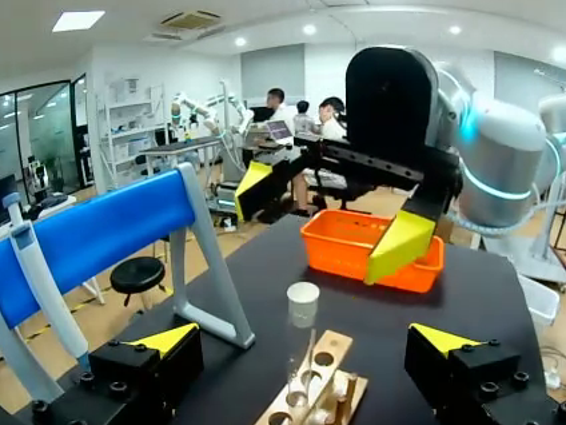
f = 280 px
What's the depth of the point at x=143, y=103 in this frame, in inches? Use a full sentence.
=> The point at x=143, y=103 sits 163.0 in from the camera.
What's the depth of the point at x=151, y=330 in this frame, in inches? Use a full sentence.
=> The point at x=151, y=330 sits 16.6 in from the camera.
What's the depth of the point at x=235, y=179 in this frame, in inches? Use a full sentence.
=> The point at x=235, y=179 sits 122.6 in from the camera.
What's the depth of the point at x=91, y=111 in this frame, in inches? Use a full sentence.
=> The point at x=91, y=111 sits 143.3 in from the camera.
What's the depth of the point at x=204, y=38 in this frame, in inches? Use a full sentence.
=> The point at x=204, y=38 sits 159.0 in from the camera.
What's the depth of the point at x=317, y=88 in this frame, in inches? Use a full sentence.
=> The point at x=317, y=88 sits 210.6 in from the camera.
